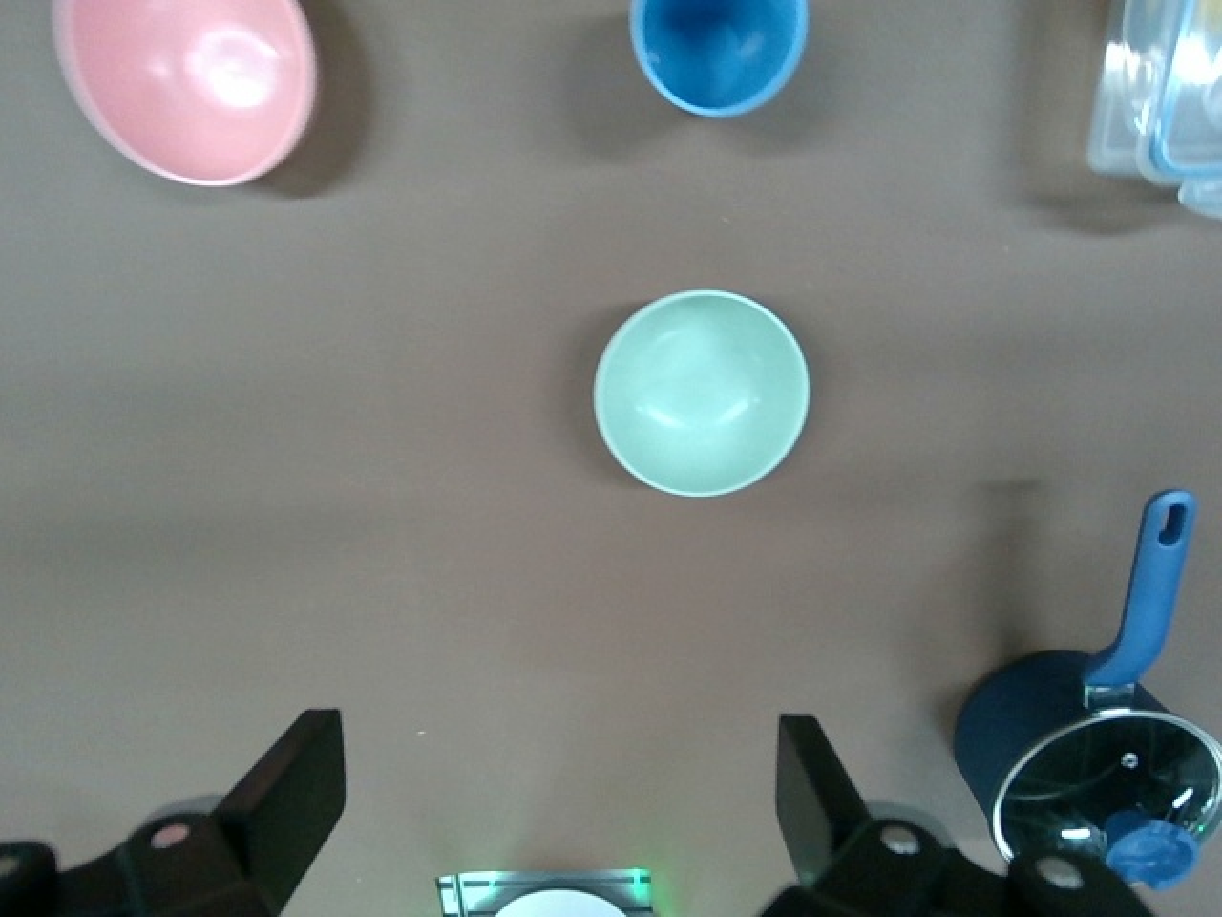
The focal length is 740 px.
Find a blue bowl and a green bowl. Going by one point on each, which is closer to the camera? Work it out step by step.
Blue bowl: at (718, 58), depth ≈ 45.0 cm
Green bowl: at (701, 381), depth ≈ 51.7 cm
Comparison: 45.0 < 51.7
Closer: blue bowl
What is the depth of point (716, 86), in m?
0.45
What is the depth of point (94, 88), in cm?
41.5
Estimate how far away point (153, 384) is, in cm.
52.1
